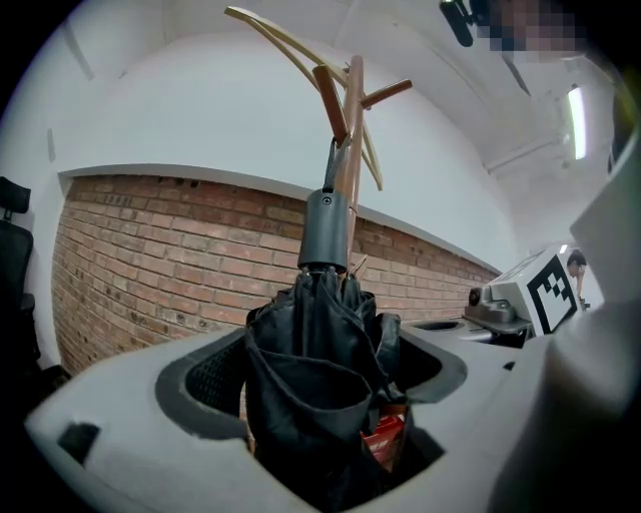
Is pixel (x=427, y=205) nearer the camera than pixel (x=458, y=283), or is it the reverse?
Pixel (x=427, y=205)
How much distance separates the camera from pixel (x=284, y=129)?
17.3in
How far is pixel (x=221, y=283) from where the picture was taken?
18.7in
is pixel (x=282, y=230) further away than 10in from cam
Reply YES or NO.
YES
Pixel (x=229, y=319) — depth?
18.6in
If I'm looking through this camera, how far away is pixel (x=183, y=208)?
17.7in
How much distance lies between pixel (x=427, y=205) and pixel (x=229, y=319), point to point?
37.6in
